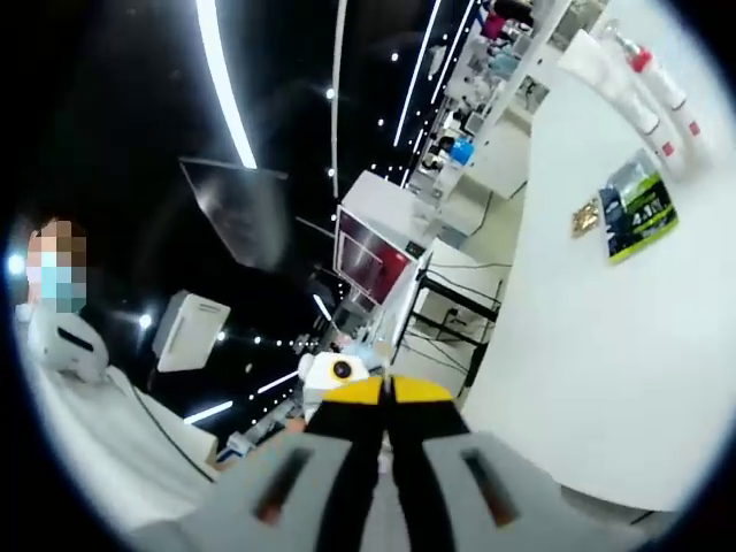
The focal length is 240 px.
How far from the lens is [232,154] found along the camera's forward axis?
1.865 m

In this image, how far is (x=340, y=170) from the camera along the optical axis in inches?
170.79

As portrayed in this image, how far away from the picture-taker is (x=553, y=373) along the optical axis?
22.3cm

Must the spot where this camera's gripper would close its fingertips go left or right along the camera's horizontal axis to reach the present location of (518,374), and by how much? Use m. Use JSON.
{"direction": "right", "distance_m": 0.187}

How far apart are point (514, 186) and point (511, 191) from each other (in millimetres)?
93

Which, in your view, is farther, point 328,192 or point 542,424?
point 328,192

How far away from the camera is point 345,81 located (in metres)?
2.707

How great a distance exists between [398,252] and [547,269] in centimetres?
33.7

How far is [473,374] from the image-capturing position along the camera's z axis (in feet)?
5.526

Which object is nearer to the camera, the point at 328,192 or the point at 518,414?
the point at 518,414

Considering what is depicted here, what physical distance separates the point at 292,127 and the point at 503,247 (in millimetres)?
2944

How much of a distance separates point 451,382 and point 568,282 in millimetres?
1739

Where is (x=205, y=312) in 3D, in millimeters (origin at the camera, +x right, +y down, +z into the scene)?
(-1899, 456, 2026)

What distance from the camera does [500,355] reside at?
14.31 inches

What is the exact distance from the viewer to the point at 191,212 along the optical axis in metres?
1.747

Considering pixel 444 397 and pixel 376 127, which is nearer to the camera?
pixel 444 397

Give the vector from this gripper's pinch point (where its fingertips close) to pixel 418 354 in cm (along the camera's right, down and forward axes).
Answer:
(24.9, 58.9, 160.3)

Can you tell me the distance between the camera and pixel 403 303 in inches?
20.45

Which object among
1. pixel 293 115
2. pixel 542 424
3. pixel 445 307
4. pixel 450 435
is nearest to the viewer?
pixel 450 435

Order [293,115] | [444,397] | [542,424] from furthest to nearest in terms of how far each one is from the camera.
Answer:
[293,115] > [542,424] > [444,397]

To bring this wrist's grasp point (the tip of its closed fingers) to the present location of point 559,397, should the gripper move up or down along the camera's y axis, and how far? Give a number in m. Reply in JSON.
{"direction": "down", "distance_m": 0.090}

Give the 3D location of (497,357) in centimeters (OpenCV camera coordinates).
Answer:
(20.1, 15.5, 37.3)

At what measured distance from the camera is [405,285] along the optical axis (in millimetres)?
590

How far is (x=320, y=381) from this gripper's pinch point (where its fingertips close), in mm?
141

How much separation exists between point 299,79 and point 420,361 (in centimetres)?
313.8

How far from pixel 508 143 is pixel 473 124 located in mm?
2136

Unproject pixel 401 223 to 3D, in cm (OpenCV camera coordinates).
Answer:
(36.7, -91.5, 474.3)
